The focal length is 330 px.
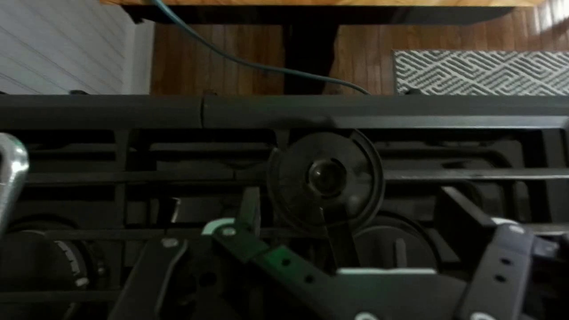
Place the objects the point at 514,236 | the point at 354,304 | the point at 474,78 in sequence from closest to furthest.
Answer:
the point at 354,304
the point at 514,236
the point at 474,78

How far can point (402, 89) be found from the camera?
1455 mm

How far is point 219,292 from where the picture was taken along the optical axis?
0.115 metres

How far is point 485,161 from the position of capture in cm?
34.5

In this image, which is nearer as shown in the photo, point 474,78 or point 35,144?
point 35,144

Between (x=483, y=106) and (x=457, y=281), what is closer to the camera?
(x=457, y=281)

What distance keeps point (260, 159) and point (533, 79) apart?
1683mm

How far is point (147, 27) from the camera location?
4.329 feet

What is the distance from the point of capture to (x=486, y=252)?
0.096 meters

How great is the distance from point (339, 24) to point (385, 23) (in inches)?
2.87

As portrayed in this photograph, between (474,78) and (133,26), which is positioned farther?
(474,78)

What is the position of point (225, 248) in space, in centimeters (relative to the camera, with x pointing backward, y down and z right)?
(-10.6, 2.8, -2.0)

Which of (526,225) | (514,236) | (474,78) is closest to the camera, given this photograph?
(514,236)

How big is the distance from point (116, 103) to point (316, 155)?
0.191m

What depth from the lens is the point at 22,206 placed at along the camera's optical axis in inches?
13.33

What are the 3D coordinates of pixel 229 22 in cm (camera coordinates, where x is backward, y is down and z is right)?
(-51.6, -21.9, -9.0)

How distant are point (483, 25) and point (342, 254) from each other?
5.497ft

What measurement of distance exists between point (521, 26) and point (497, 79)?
292 millimetres

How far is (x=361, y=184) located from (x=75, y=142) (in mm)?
277

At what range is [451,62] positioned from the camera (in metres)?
1.486

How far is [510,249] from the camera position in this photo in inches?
3.93

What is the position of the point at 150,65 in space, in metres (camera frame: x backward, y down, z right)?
(-1.357, -0.402, -0.565)

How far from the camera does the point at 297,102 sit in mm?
312
